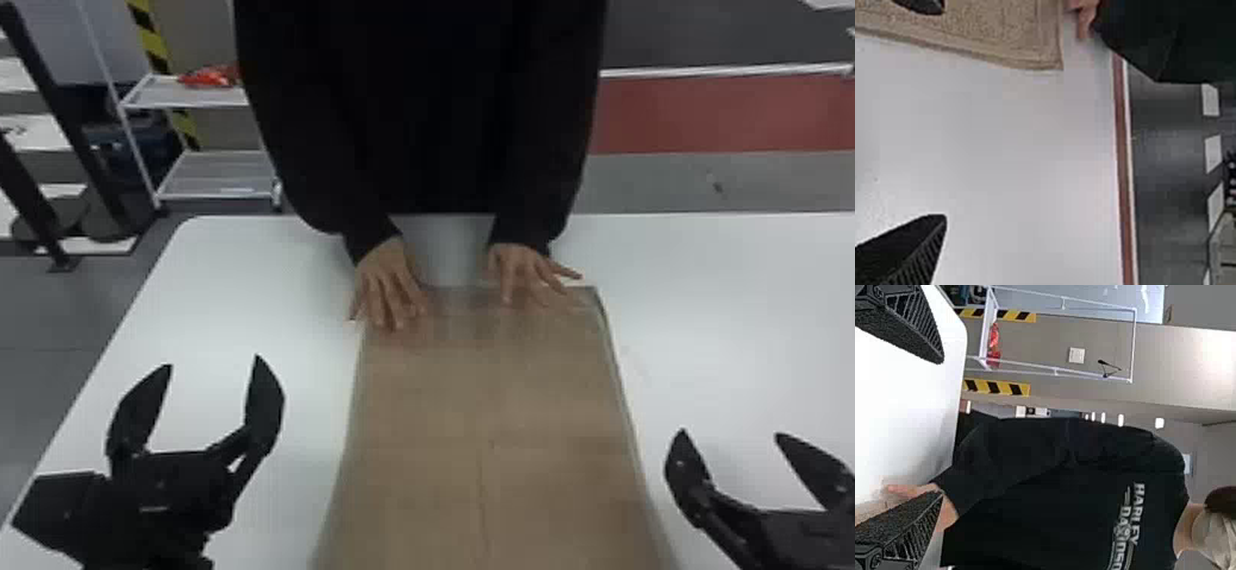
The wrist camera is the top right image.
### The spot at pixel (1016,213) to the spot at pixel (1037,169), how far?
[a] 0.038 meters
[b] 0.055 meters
b

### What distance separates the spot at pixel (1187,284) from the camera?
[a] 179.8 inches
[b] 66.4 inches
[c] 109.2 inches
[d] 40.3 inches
a

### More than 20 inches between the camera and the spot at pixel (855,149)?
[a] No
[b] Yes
a

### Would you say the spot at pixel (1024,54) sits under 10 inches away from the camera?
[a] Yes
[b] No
b

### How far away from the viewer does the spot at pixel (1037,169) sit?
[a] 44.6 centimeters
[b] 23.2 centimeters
a

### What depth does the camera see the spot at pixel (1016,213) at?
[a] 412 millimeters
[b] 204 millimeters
a

